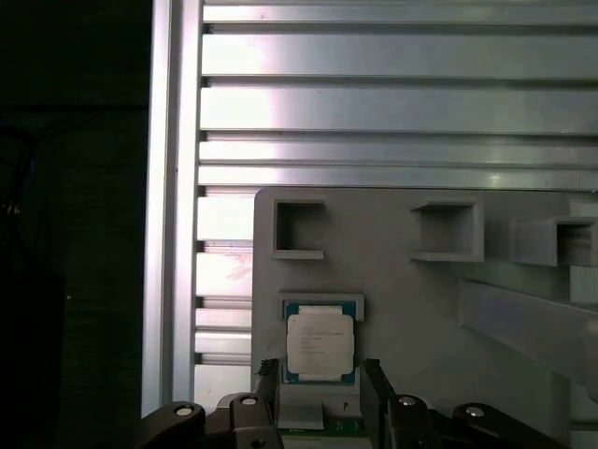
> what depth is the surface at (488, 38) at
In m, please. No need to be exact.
Around 0.26 metres.
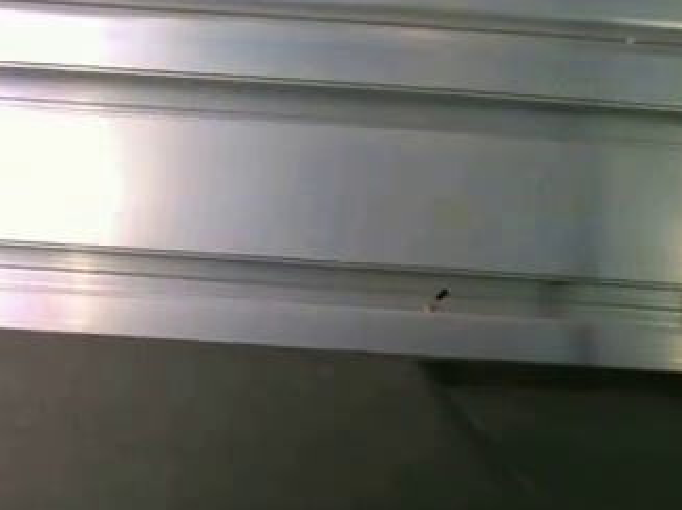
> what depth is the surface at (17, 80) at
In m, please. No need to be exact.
Around 0.20 metres.
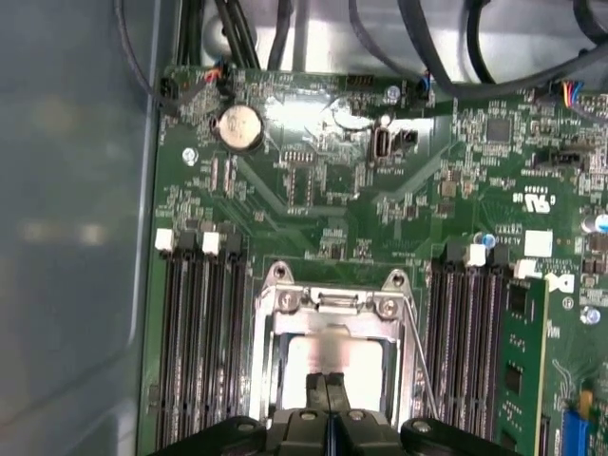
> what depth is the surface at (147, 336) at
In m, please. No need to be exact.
Around 0.18 metres.
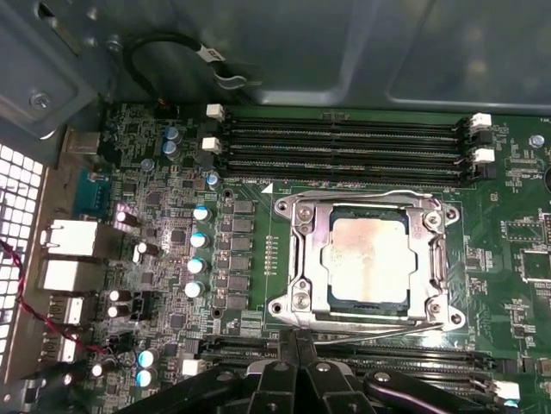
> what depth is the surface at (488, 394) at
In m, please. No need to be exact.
Around 0.16 metres.
